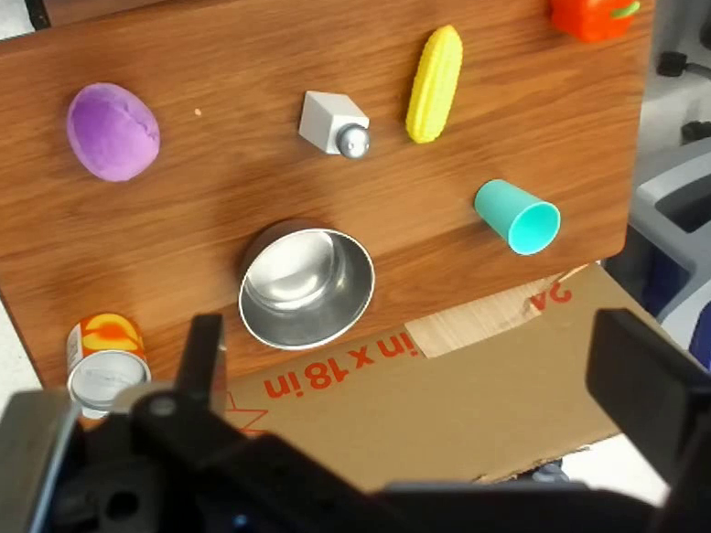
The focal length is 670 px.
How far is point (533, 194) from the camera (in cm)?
62.9
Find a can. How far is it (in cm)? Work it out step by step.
Location: (104, 343)
Edge pixels: (92, 314), (114, 399)
Size in pixels = sqrt((114 - 92)^2 + (399 - 314)^2) = 88 px
True size ≈ 7.3 cm
Depth = focal length * true size / size in pixels = 670 * 7.3 / 88 = 55.6 cm
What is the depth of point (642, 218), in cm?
96.5
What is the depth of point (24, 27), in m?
1.061
